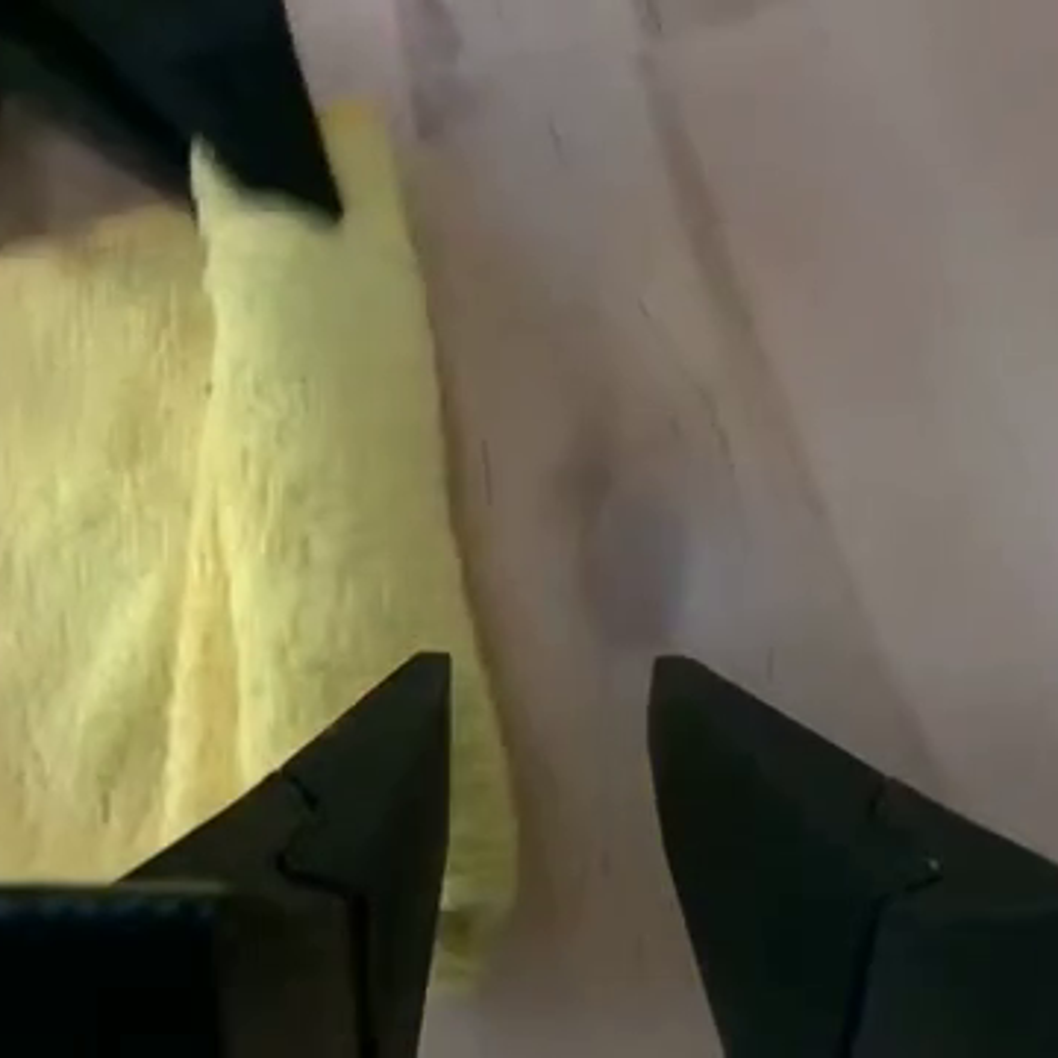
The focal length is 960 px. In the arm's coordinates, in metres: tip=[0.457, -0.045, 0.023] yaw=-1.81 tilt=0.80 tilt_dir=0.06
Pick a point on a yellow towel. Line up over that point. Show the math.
Yellow towel: pixel (51, 606)
Where the gripper would land: (622, 760)
Offset right in the picture ≈ -0.096 m
Offset up in the picture ≈ 0.029 m
Picture right, in the arm's axes = (cos(yaw), sin(yaw)) = (cos(-1.81), sin(-1.81)) = (-0.237, -0.972)
Picture up, in the arm's axes = (-sin(yaw), cos(yaw)) = (0.972, -0.237)
Move = offset right × picture right + offset up × picture up = -0.096 × (-0.237, -0.972) + 0.029 × (0.972, -0.237) = (0.051, 0.086) m
Goal = tip + move = (0.457, -0.045) + (0.051, 0.086) = (0.508, 0.041) m
Length of the move = √(0.051² + 0.086²) = 0.100 m
Lined up before moving (within 0.02 m)? 0.100 ≥ 0.02, so no
